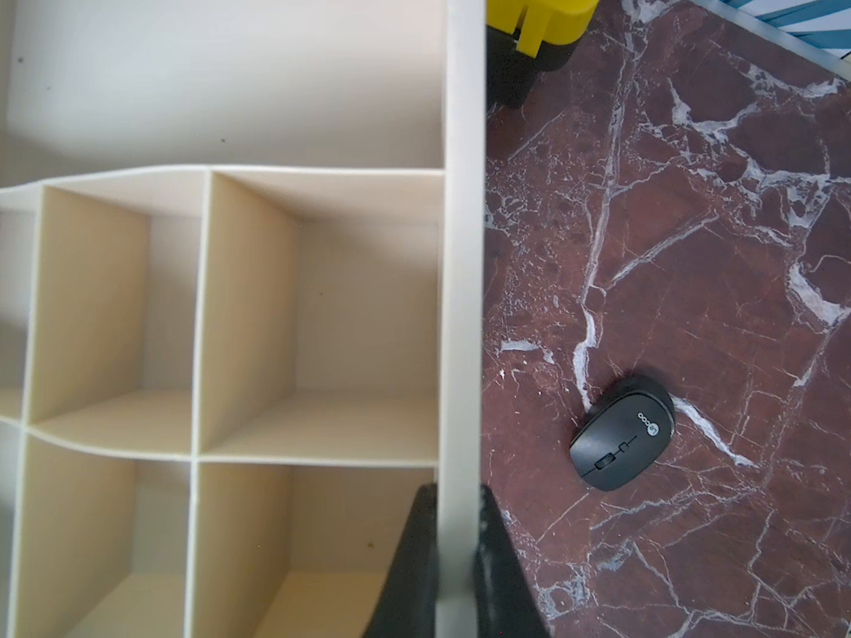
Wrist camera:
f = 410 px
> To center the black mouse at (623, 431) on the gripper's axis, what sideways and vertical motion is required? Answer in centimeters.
14.0 centimeters right and 17.1 centimeters down
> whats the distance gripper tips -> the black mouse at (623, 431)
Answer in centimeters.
28.9 centimeters
